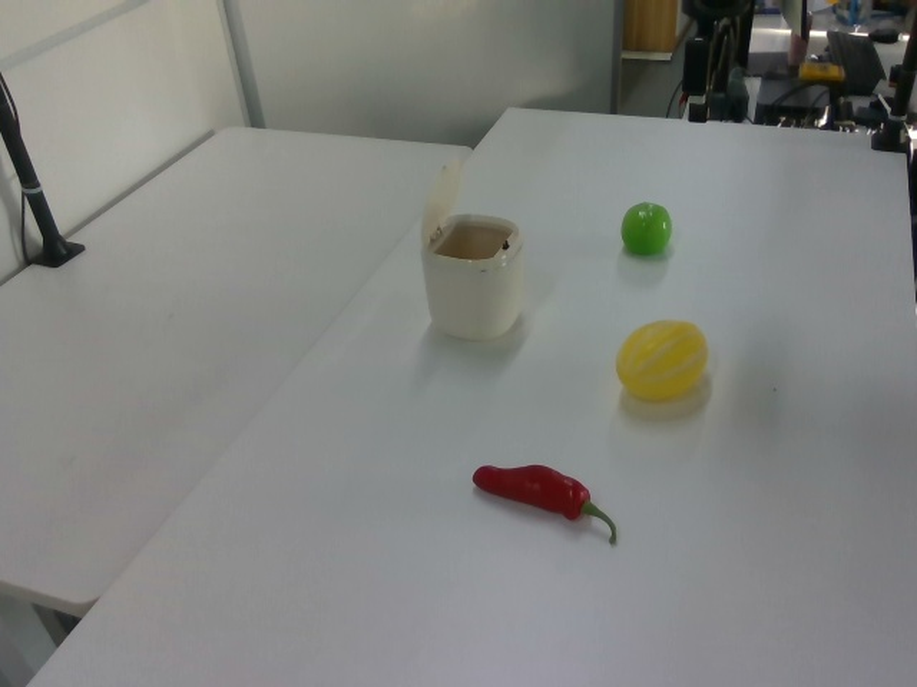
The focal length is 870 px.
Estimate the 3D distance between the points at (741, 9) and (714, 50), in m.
0.050
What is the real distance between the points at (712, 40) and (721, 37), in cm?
2.2
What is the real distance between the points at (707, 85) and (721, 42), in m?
0.053
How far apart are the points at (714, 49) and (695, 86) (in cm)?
4.8
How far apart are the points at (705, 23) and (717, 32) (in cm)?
1.9
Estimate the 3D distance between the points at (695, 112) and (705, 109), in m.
0.012
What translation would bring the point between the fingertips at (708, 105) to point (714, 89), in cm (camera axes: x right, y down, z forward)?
1.6, -2.8, 2.9
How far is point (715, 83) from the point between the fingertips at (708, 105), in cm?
4.4
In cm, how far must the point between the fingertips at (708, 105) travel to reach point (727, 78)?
4.7
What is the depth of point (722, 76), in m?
1.075
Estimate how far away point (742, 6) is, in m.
0.959
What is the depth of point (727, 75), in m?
1.072
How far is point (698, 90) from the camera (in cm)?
97.9
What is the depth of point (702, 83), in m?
0.972
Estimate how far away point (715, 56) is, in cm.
98.8
